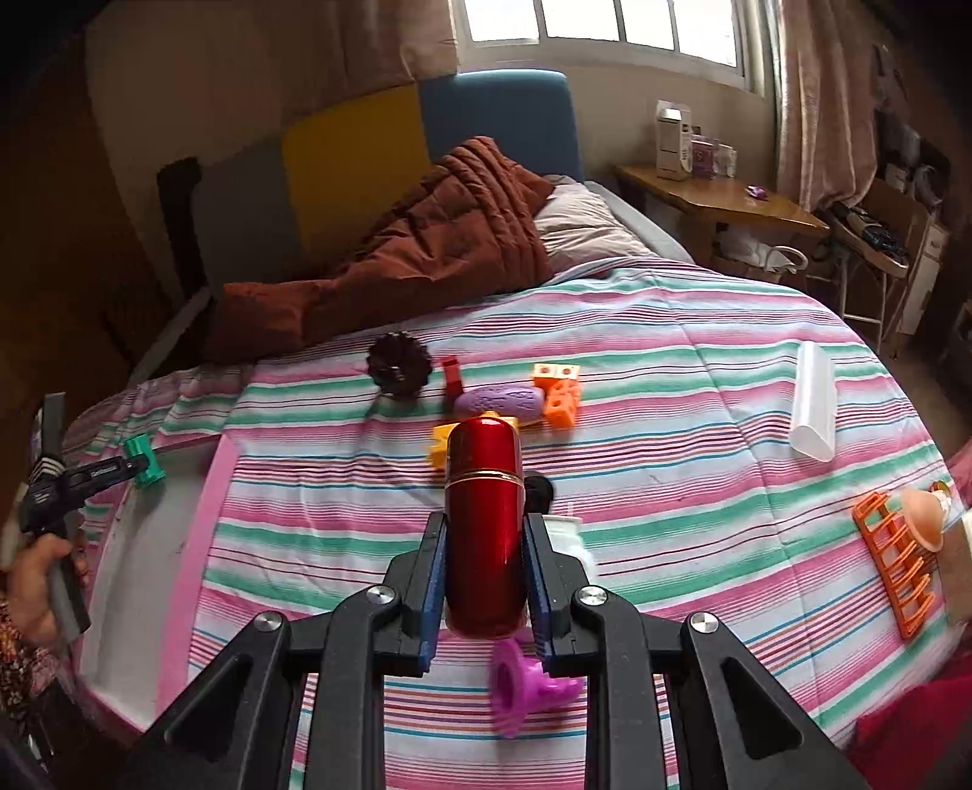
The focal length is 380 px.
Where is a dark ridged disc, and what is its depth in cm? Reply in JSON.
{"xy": [398, 364], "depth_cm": 32.3}
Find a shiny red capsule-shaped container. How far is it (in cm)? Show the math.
Position in the image: (484, 522)
Opposite edges: (448, 527), (523, 526)
Span in the image = sqrt((523 - 448)^2 + (527 - 526)^2) = 75 px
Real span: about 2.3 cm
Distance = focal length * real span / span in the image = 380 * 2.3 / 75 = 11.7 cm
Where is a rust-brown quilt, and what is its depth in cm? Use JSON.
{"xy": [420, 256], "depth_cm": 43.6}
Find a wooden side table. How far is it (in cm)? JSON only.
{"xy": [722, 194], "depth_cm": 69.4}
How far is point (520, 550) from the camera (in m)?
0.11
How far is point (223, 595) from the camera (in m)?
0.23
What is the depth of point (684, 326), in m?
0.37
